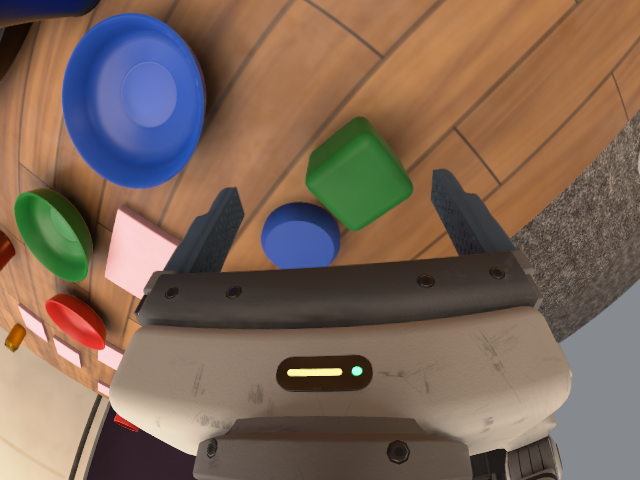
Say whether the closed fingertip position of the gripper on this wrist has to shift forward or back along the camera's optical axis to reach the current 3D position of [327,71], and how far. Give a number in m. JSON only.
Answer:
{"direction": "forward", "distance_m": 0.030}

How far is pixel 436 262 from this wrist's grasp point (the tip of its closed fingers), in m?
0.096

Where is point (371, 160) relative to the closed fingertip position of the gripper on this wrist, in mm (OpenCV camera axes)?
(24, -22, 14)

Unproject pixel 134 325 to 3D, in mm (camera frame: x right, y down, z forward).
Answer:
(-320, 148, 419)

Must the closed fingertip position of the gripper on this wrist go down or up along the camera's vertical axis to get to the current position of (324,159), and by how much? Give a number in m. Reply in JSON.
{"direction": "up", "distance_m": 0.025}

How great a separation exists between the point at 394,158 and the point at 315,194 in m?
0.059

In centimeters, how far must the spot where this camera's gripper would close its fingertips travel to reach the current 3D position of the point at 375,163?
3.7

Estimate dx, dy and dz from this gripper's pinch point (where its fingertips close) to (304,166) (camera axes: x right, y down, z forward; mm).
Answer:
(-21, -35, 80)

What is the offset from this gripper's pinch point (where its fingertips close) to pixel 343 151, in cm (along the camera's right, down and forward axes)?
(0.6, -2.8, 1.4)

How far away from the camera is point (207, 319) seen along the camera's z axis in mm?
69

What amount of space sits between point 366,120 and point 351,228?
80 mm

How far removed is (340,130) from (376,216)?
70 millimetres

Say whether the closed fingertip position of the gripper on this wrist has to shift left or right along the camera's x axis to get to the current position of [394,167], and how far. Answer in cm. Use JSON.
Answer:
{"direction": "right", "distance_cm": 4.0}

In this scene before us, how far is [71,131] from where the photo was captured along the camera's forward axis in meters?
0.171

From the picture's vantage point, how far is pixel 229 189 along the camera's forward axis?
15.9 cm

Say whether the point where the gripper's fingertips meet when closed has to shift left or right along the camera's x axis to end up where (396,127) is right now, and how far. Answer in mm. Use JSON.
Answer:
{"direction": "right", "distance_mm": 53}

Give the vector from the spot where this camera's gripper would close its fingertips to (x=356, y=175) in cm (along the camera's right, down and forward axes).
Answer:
(1.5, -1.4, 2.1)

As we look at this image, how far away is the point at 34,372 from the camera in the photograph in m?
1.006

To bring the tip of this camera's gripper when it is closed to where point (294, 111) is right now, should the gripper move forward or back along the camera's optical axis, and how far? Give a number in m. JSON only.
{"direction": "forward", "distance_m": 0.050}

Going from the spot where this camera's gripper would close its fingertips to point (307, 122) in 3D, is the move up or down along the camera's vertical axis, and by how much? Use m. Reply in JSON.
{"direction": "up", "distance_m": 0.065}
